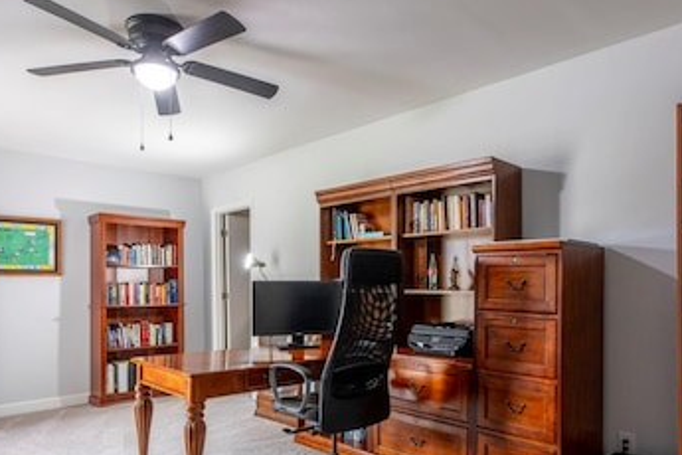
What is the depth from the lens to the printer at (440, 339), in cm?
305.4
